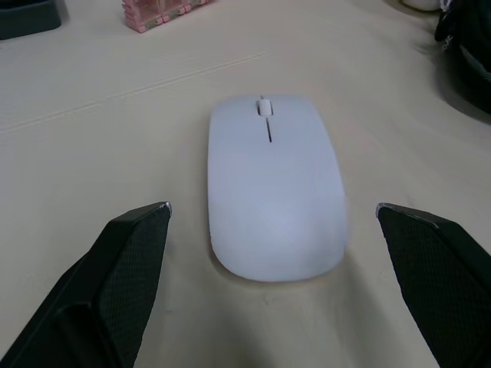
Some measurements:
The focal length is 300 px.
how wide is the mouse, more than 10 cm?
no
